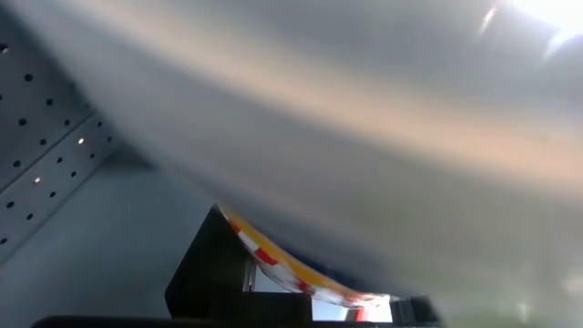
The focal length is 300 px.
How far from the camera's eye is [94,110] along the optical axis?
28.4 centimetres

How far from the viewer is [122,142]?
1.048 ft

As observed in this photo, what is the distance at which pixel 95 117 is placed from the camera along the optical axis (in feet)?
0.94
